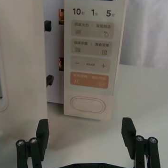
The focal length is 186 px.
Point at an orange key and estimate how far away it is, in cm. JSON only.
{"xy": [88, 79], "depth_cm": 28.5}
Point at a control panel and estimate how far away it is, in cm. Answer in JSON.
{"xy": [93, 42], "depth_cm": 26.1}
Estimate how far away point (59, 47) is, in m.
0.29
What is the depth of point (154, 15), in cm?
56.8
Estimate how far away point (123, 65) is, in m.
0.55
